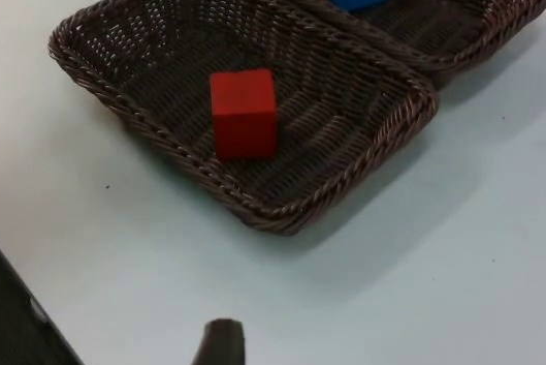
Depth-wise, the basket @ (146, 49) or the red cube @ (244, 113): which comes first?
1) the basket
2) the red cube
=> 2
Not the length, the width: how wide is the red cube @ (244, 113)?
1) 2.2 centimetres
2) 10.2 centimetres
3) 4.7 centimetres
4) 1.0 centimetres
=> 3
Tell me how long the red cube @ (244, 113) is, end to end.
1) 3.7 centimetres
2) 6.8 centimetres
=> 2
